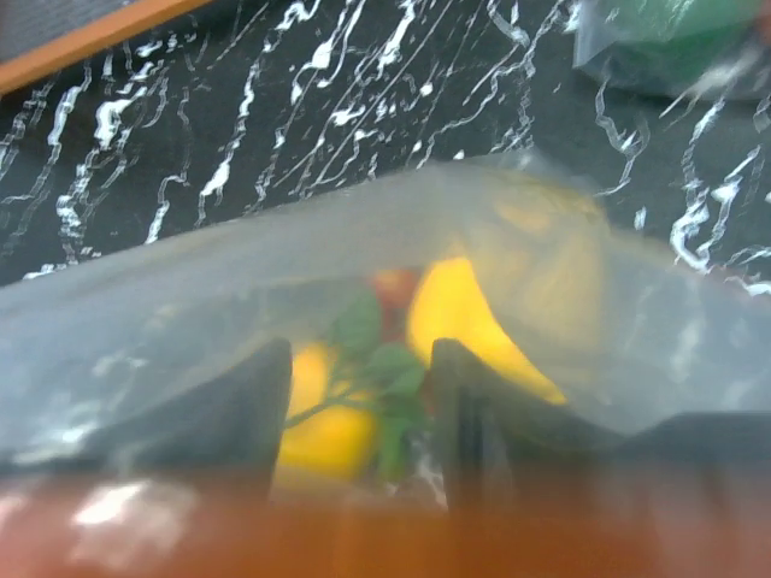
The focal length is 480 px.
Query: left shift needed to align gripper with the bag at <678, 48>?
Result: no
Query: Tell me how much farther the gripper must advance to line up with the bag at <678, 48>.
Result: 12.1cm along the approach axis.
